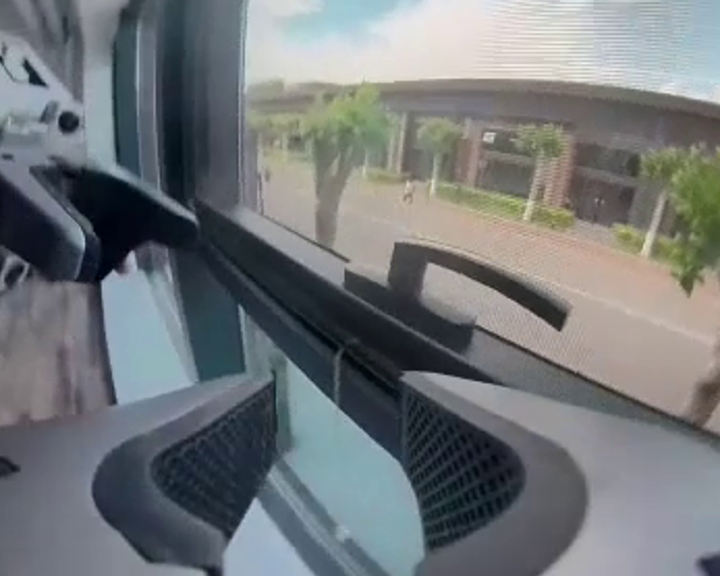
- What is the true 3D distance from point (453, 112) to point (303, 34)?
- 20.9 cm
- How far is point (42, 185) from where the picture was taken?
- 9.4 cm
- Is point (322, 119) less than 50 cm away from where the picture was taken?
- yes
